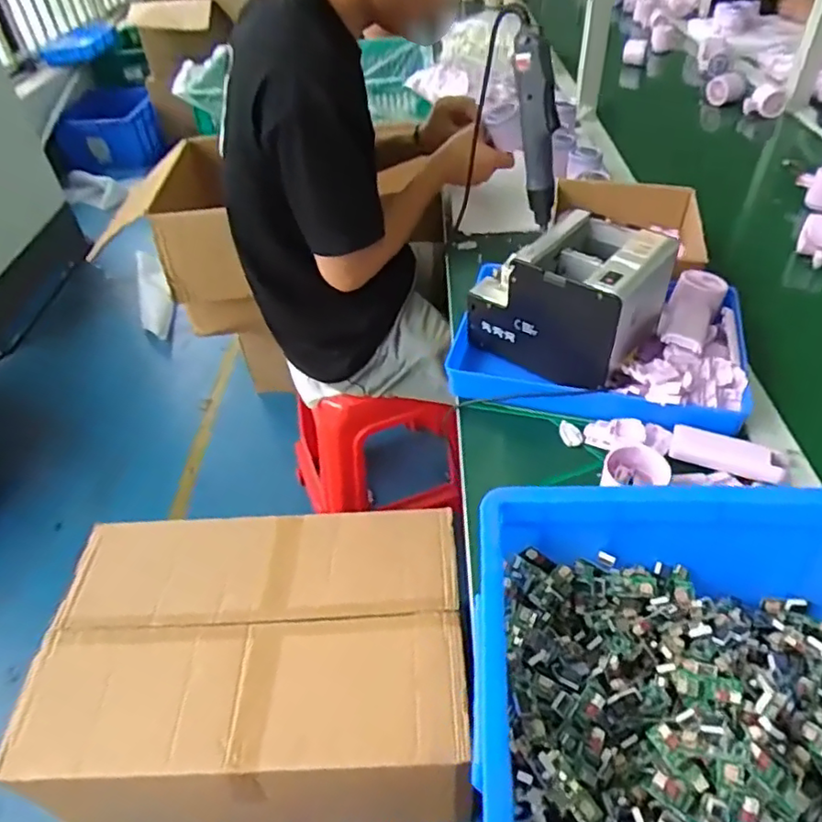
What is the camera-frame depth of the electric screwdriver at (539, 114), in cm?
69.0
